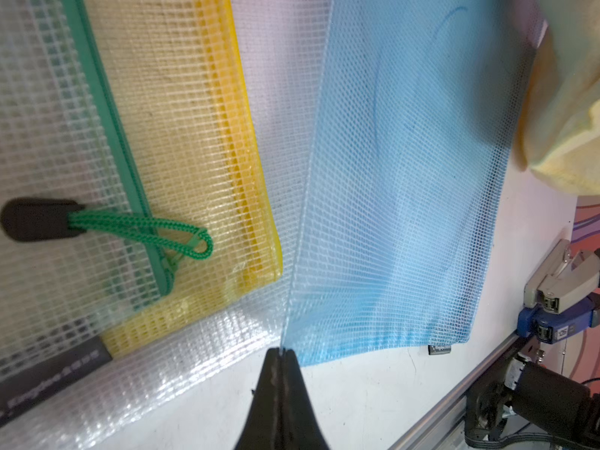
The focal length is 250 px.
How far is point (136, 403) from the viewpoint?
0.10 metres

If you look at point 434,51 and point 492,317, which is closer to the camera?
point 434,51

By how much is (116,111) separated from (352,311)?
153mm

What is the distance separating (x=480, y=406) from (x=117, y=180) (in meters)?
0.40

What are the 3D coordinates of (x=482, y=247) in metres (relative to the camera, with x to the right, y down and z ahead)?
(0.169, 0.020, 0.254)

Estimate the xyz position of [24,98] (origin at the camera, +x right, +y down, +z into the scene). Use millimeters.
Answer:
(-78, -34, 63)

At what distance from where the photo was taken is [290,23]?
0.11m

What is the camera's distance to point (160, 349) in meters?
0.10

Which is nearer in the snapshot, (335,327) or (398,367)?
(335,327)

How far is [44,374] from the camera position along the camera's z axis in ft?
0.25

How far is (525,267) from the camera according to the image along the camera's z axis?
1.161 feet

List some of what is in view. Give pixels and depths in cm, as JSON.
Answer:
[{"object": "blue document bag", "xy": [402, 195], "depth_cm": 16.1}]

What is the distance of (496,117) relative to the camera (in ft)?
0.71

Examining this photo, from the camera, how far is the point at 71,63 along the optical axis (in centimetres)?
6.8

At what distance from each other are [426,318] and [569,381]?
0.806 ft

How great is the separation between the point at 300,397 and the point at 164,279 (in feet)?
0.21

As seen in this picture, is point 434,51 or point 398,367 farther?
point 398,367

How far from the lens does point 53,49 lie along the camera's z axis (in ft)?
0.21
